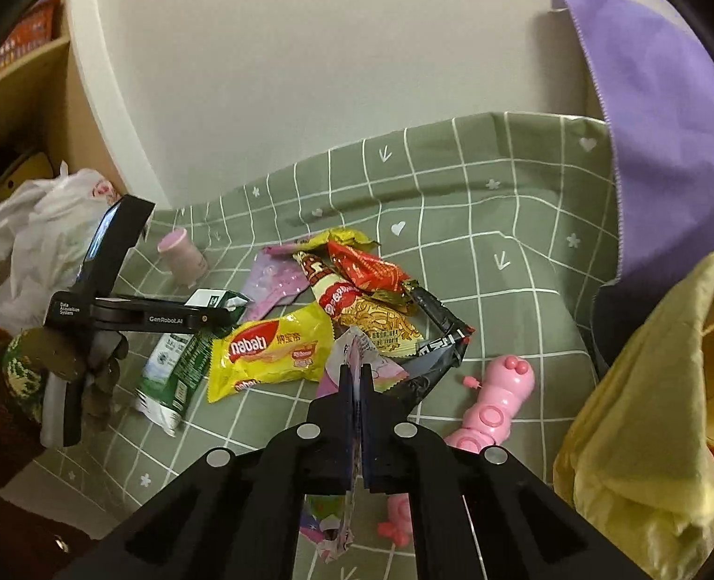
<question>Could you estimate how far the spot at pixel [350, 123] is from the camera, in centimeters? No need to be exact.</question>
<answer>28 centimeters.</answer>
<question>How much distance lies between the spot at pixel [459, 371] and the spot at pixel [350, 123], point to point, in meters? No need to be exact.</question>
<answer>0.27 meters.</answer>
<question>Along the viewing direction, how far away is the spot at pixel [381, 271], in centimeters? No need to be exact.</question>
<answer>23 centimeters.</answer>
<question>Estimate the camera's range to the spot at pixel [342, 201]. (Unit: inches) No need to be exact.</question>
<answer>12 inches.</answer>
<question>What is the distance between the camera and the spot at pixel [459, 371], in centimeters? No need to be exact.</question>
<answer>20 centimeters.</answer>
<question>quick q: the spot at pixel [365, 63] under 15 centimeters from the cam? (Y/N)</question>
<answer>N.</answer>
